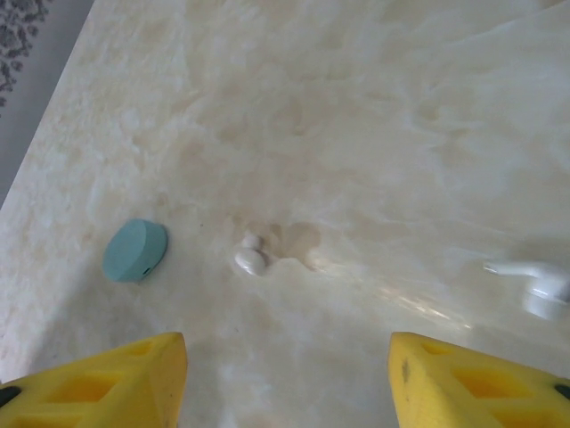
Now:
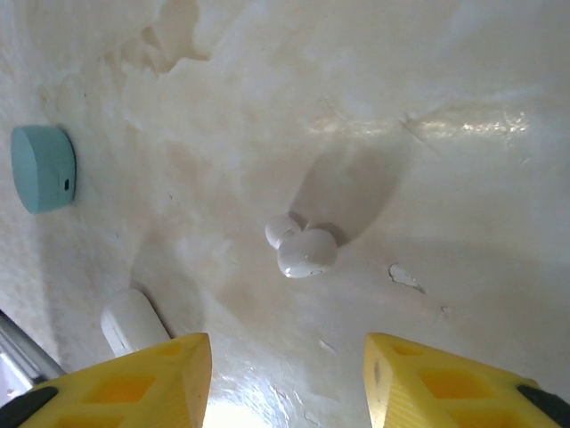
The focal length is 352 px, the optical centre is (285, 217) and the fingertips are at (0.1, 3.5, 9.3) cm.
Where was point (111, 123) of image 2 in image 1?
[213, 255]
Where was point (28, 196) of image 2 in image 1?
[114, 265]
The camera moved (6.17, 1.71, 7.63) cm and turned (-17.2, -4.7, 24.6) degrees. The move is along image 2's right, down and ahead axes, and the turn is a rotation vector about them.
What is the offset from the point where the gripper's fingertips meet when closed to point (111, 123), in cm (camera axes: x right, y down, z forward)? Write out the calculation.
In image 1: (213, 255)
Lens distortion: small
Without the rotation = (213, 255) rotated by (17.2, 4.7, -24.6) degrees = (242, 172)
Disparity in x = 242 - 111 = 131 px
Pixels from centre = 242 - 285 = -43 px
Depth = (focal length · move right - pixels from centre · move ahead) / disparity = (352 · 6.17 - (-43) · 7.63) / 131 = (2171.84 - (-328.09)) / 131 = 2499.93 / 131 = 19.1 cm
Right of the camera = (x - centre x) · depth / focal length = (111 - 285) · 19.1 / 352 = -9.4 cm
Down from the camera = (y - centre y) · depth / focal length = (123 - 217) · 19.1 / 352 = -5.1 cm
From the fingertips = (right, down, depth) - fingertips = (-9.4, -5.1, 19.1) - (0.1, 3.5, 9.3) = (-9.5, -8.6, 9.8) cm
Is that point where the fingertips would close? no
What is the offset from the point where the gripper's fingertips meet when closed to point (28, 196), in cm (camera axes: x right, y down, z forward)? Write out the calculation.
In image 1: (114, 265)
Lens distortion: small
Without the rotation = (114, 265) rotated by (17.2, 4.7, -24.6) degrees = (163, 220)
Disparity in x = 163 - 28 = 135 px
Pixels from centre = 163 - 285 = -122 px
Depth = (focal length · move right - pixels from centre · move ahead) / disparity = (352 · 6.17 - (-122) · 7.63) / 135 = (2171.84 - (-930.86)) / 135 = 3102.7 / 135 = 23.0 cm
Right of the camera ≈ -17.1 cm
Down from the camera ≈ -1.4 cm
From the fingertips = (right, down, depth) - fingertips = (-17.1, -1.4, 23.0) - (0.1, 3.5, 9.3) = (-17.2, -4.9, 13.7) cm
Is that point where the fingertips would close? no
